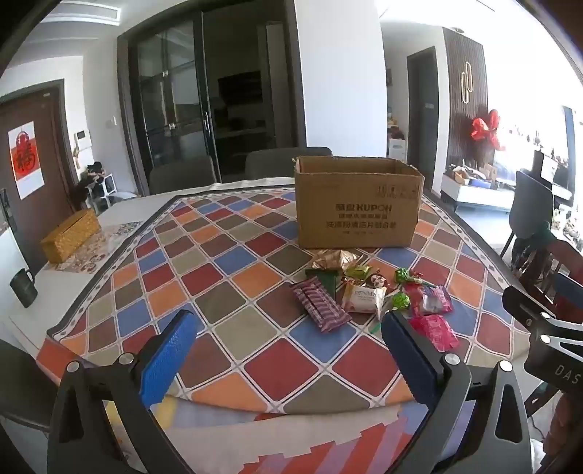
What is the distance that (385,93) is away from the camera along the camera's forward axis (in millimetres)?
1200

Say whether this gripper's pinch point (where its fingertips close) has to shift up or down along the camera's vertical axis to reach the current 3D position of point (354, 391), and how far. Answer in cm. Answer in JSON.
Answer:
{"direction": "down", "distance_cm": 12.1}

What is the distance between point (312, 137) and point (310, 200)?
1.280 metres

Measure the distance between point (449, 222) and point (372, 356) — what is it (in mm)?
461

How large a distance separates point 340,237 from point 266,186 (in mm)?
467

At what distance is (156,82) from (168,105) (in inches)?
10.68

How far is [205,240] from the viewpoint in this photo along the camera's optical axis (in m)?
0.500

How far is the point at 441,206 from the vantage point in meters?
0.564

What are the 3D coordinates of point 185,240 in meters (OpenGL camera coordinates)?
(-0.252, 0.018, -0.508)

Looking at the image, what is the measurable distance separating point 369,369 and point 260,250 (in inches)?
11.95

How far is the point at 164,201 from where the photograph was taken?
802 mm

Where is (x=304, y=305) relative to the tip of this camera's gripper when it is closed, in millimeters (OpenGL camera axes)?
(22, -45, -173)

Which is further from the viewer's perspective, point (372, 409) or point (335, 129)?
point (335, 129)

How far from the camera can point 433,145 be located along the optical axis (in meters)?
2.384

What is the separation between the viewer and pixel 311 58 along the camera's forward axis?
1.101 m

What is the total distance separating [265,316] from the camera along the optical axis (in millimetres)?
308

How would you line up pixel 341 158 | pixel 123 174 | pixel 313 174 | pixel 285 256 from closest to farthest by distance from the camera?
1. pixel 313 174
2. pixel 285 256
3. pixel 341 158
4. pixel 123 174

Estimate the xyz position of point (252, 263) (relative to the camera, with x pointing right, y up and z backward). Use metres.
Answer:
(-0.068, -0.028, -0.416)

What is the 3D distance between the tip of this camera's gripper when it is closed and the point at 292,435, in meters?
0.156

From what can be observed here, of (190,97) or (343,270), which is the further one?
(190,97)

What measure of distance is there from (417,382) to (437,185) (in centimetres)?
309.2

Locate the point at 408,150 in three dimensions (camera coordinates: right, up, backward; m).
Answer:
(1.957, 1.605, -3.037)

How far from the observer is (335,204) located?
372mm

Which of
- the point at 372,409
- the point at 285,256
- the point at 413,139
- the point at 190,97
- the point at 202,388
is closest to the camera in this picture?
the point at 372,409

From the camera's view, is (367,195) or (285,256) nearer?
(367,195)

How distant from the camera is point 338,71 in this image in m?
1.147

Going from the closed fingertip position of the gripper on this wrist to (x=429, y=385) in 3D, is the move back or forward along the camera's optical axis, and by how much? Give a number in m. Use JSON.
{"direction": "back", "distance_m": 0.075}
